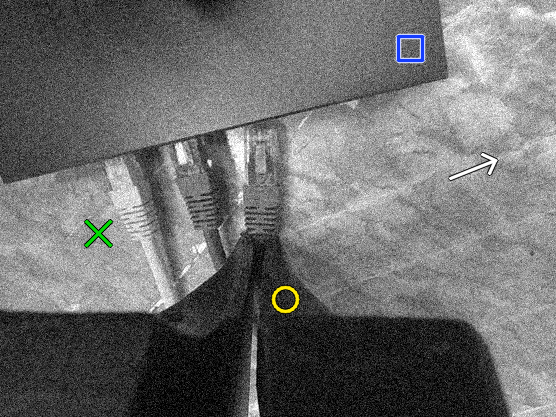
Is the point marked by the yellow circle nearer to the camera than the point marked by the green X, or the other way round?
the point marked by the yellow circle
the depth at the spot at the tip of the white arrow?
12.8 centimetres
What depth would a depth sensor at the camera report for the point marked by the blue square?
10.2 centimetres
